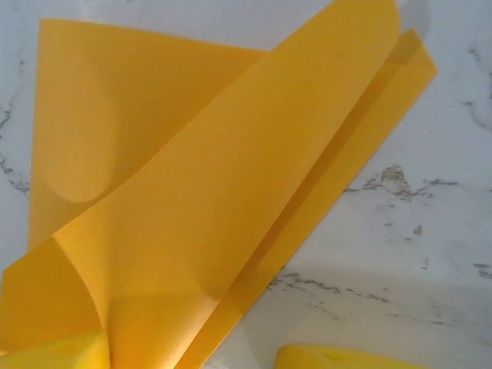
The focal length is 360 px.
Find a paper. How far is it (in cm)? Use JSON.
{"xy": [185, 153], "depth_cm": 8.1}
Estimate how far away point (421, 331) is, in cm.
7.9
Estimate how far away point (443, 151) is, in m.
0.072
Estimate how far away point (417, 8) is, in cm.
6.9
